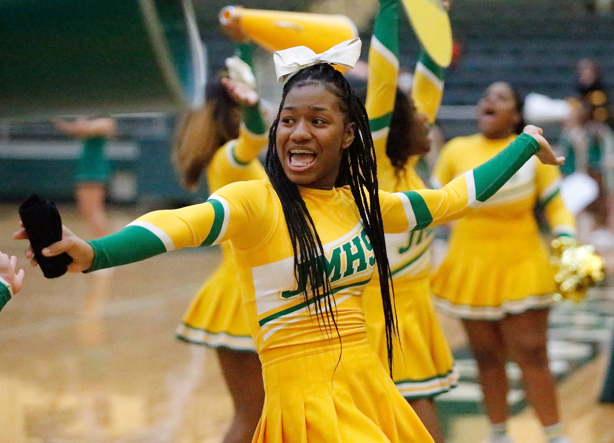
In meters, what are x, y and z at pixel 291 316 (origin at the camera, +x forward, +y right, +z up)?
(3.96, -0.04, -0.23)

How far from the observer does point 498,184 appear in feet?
14.6

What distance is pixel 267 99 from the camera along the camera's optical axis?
2256 centimetres

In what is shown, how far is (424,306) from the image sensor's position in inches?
234

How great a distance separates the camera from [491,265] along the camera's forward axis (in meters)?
7.57

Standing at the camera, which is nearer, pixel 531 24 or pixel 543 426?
pixel 543 426

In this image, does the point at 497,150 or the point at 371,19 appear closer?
the point at 497,150

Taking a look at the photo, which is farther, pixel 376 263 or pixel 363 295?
pixel 363 295

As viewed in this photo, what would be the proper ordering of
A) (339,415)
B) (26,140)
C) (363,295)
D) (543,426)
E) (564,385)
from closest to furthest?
(339,415) → (363,295) → (543,426) → (564,385) → (26,140)

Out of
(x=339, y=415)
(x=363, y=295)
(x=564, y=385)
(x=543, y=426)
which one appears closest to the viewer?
(x=339, y=415)

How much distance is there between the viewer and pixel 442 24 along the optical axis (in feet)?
19.2

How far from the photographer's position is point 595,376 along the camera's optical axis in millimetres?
10133

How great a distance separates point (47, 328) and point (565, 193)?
13.0ft

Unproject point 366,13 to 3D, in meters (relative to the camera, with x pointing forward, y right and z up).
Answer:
(28.61, 1.02, 3.56)

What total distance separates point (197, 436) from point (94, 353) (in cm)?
318

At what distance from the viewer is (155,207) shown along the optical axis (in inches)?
1083

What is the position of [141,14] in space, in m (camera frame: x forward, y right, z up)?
(1.70, -0.17, 0.21)

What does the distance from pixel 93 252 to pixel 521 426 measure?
5555 millimetres

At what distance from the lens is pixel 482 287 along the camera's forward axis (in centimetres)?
751

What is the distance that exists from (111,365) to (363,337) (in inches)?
248

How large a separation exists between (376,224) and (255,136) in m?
1.96

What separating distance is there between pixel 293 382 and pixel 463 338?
837 cm

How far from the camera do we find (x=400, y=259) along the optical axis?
5.85m
